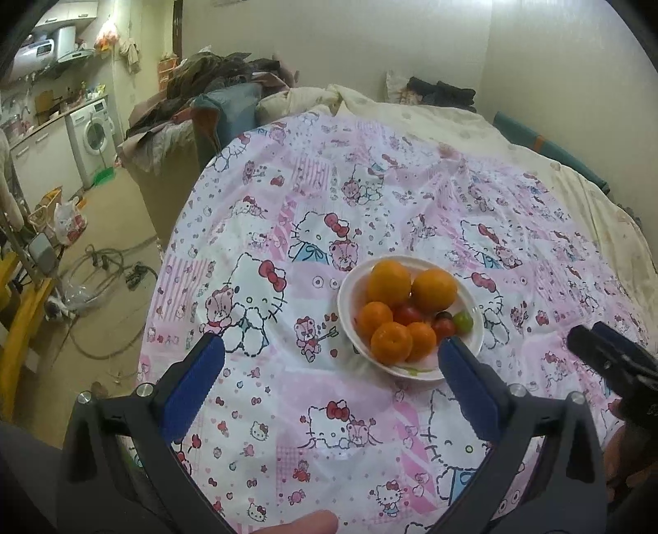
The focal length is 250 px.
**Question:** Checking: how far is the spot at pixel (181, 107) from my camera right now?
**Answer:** ~0.589 m

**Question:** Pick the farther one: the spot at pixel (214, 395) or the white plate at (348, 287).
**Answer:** the white plate at (348, 287)

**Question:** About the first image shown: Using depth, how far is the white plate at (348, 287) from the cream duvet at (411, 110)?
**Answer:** ~1.264 m

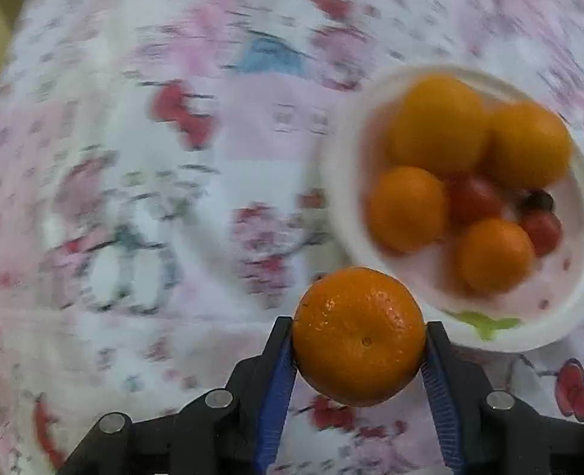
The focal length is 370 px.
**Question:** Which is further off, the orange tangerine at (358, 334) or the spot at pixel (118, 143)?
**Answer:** the spot at pixel (118, 143)

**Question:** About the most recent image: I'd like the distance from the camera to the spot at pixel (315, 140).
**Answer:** ~0.207 m

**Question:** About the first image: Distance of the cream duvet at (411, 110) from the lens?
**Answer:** ~1.146 m

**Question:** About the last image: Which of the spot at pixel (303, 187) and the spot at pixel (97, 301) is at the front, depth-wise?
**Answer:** the spot at pixel (97, 301)

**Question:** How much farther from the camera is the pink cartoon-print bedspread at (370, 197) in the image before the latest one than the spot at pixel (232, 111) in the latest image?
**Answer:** 0.290 m

